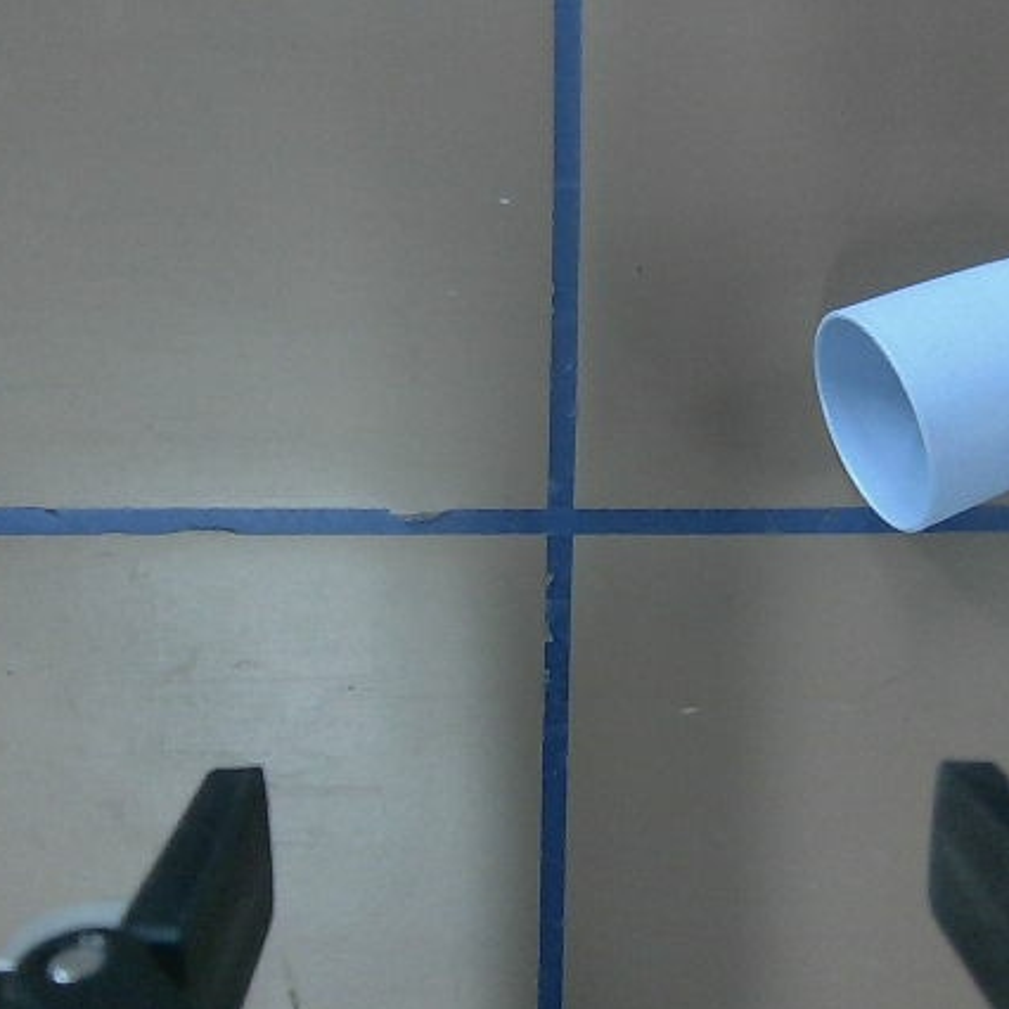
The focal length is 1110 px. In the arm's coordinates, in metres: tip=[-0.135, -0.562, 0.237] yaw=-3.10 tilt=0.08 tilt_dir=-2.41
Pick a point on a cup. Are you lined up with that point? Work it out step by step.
Cup: at (969, 380)
Going straight down, the gripper lands at: (524, 522)
Offset right in the image ≈ 0.131 m
Offset up in the image ≈ 0.053 m
Image right, in the arm's axes = (cos(yaw), sin(yaw)) = (cos(-3.10), sin(-3.10)) = (-0.999, -0.042)
Image up, in the arm's axes = (-sin(yaw), cos(yaw)) = (0.042, -0.999)
Move = offset right × image right + offset up × image up = 0.131 × (-0.999, -0.042) + 0.053 × (0.042, -0.999) = (-0.129, -0.058) m
Goal = tip + move = (-0.135, -0.562) + (-0.129, -0.058) = (-0.264, -0.620) m
Distance to move = √((-0.129)² + (-0.058)²) = 0.141 m
Lined up (within 0.02 m)? 0.141 ≥ 0.02, so no
